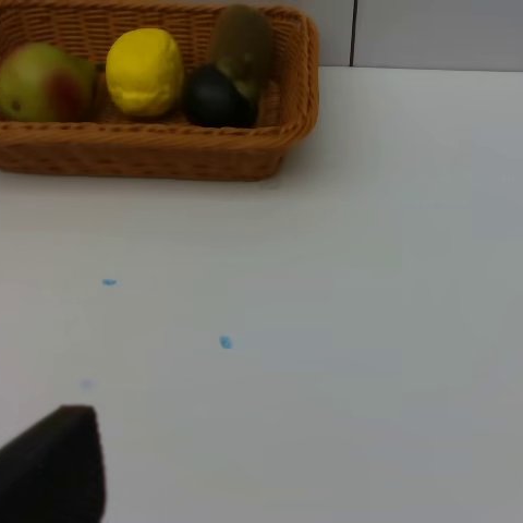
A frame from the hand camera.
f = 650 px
Operator: Is the orange basket at [147, 146] within a radius of 30 cm around the gripper fingertips?
Robot: No
